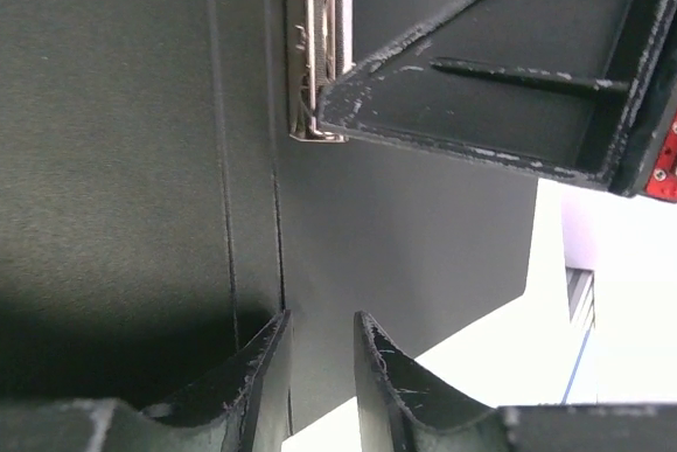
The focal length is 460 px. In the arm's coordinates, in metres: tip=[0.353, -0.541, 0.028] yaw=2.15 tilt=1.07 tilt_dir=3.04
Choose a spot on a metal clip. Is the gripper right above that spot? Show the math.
Metal clip: pixel (316, 61)
Going straight down, the gripper lands at: (293, 315)
Error right in the picture: about 0.004 m
Error up in the picture: about 0.082 m
Picture right, in the arm's axes = (cos(yaw), sin(yaw)) = (cos(2.15), sin(2.15)) = (-0.547, 0.837)
Picture up, in the arm's axes = (-sin(yaw), cos(yaw)) = (-0.837, -0.547)
Move = error right * picture right + error up * picture up = 0.004 * (-0.547, 0.837) + 0.082 * (-0.837, -0.547) = (-0.071, -0.042) m
Target = tip + move = (0.353, -0.541) + (-0.071, -0.042) = (0.282, -0.583) m
Length of the move = sqrt((-0.071)^2 + (-0.042)^2) = 0.082 m
Lined up (within 0.02 m)? 0.082 >= 0.02, so no
